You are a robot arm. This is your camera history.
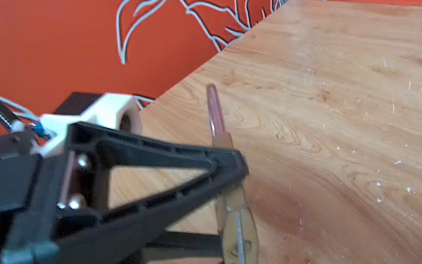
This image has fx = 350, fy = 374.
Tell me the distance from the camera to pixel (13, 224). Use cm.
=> 13.0 cm
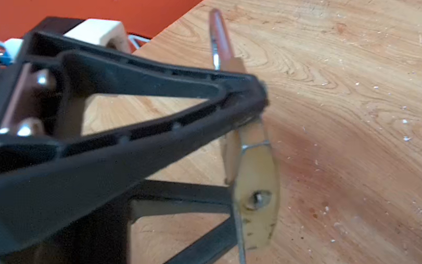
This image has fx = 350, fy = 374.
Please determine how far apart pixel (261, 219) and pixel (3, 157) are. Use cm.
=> 8.1 cm
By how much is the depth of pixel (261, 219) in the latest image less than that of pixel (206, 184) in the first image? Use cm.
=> 2.4 cm
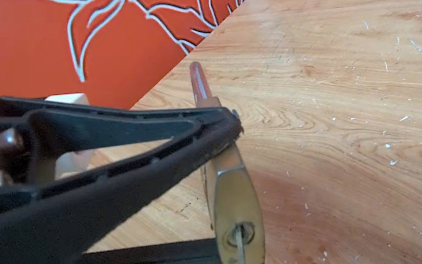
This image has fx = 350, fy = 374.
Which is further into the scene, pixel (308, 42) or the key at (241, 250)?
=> pixel (308, 42)
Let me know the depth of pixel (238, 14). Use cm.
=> 66.7 cm
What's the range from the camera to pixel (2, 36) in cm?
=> 52.2 cm
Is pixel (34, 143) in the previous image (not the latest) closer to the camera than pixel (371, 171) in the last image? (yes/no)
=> yes
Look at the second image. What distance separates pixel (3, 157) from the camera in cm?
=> 8.8 cm
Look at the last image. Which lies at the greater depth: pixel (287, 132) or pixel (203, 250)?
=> pixel (287, 132)
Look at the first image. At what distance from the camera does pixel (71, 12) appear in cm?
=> 58.2 cm
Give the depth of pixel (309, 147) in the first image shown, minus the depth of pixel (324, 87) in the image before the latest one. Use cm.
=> 5.6 cm
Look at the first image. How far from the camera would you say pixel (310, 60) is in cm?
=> 53.6 cm
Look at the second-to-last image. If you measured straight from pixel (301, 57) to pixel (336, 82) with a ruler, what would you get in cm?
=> 6.3 cm
